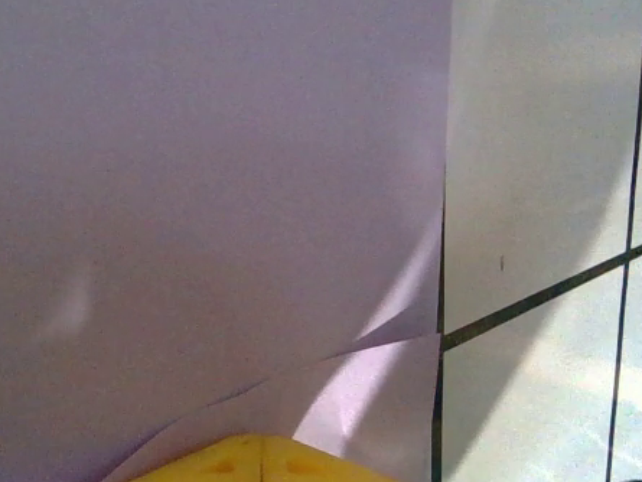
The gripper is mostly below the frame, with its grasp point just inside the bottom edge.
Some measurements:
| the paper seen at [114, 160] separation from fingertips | 0.054 m |
